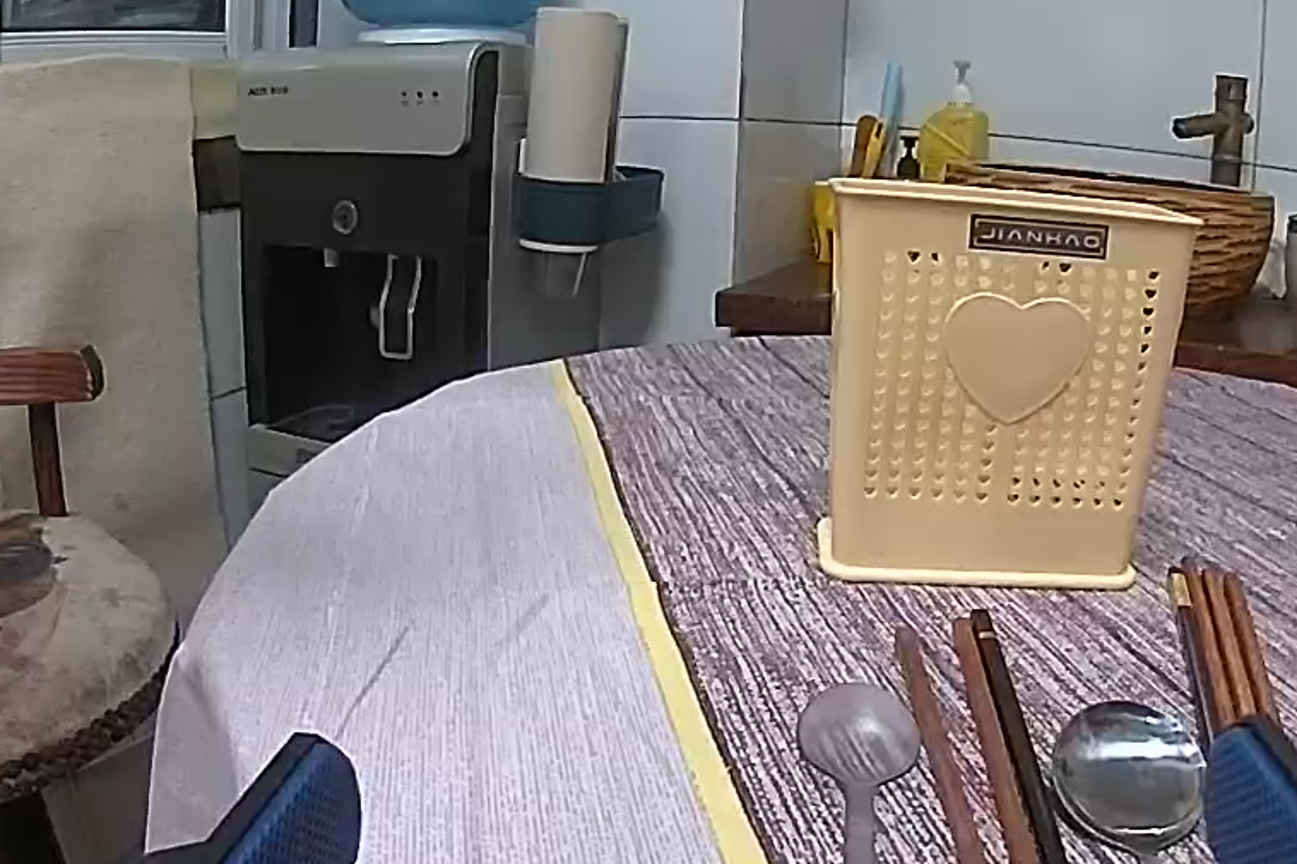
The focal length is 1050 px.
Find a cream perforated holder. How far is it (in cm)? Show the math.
Pixel: (998, 327)
Edges: (831, 378), (1164, 394)
Span in the image = sqrt((1164 - 831)^2 + (394 - 378)^2) = 333 px
True span: about 13.2 cm
Depth = focal length * true span / span in the image = 1050 * 13.2 / 333 = 41.6 cm
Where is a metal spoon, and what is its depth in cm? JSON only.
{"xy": [856, 736], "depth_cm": 29.5}
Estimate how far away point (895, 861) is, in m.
0.253
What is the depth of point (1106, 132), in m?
1.355
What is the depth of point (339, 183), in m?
0.954
